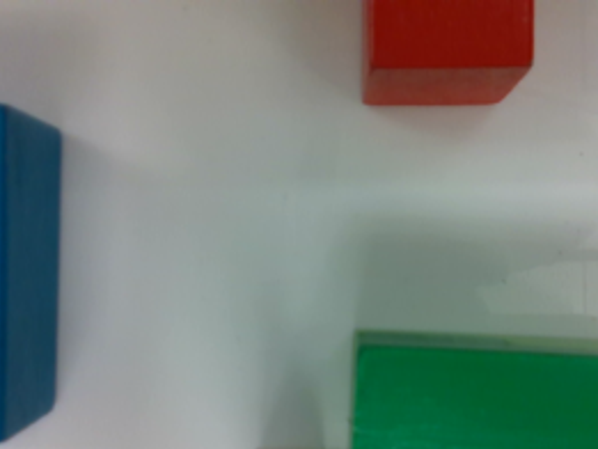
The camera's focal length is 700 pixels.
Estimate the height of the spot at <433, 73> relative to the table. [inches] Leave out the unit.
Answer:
1.0
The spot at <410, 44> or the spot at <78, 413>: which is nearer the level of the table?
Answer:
spot at <78, 413>
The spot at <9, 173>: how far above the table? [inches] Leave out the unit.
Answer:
1.0
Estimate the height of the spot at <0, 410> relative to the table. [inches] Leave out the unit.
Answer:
1.1
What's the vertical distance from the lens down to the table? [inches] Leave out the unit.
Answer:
5.8
